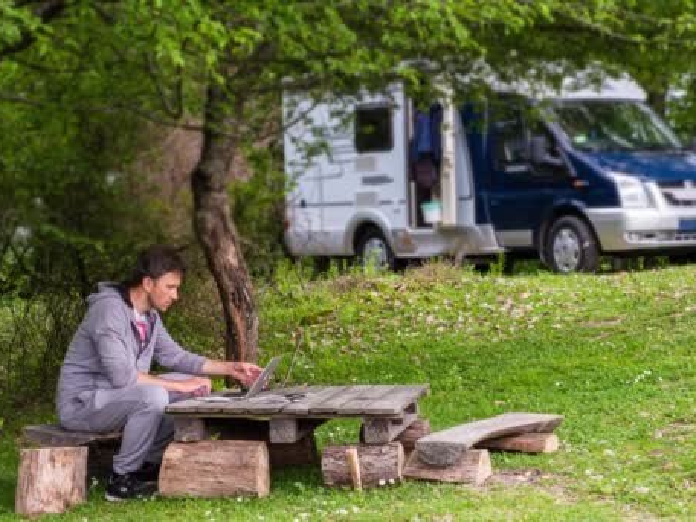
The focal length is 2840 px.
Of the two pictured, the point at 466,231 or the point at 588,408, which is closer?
the point at 588,408

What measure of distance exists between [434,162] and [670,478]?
867 inches

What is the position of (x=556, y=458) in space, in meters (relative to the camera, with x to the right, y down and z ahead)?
(1.13, 1.08, 15.46)

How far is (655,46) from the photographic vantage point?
2572 centimetres

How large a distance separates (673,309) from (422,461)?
9.45 metres

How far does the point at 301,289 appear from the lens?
89.9ft

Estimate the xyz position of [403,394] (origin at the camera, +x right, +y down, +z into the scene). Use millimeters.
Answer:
(300, 718, 15279)

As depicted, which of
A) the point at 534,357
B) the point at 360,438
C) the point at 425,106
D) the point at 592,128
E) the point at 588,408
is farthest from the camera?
the point at 592,128

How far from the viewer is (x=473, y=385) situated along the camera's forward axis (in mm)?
20859

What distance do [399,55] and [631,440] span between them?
9266 mm

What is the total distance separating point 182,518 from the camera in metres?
13.9

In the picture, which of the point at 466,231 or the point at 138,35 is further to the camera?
the point at 466,231

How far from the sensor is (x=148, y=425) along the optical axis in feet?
48.6

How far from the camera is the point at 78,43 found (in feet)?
70.9

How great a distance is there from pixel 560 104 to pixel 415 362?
12.0 m

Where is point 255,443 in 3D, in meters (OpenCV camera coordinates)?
(-0.47, 0.93, 14.46)

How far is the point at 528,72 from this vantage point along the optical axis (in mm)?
29144

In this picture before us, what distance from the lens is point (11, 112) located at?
32.3 metres

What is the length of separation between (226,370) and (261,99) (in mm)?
14326

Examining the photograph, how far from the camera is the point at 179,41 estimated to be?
617 inches

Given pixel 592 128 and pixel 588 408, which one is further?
pixel 592 128

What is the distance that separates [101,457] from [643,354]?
241 inches

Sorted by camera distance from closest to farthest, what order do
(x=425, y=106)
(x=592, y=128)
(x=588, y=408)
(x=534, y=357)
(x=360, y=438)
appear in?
(x=360, y=438), (x=588, y=408), (x=534, y=357), (x=425, y=106), (x=592, y=128)
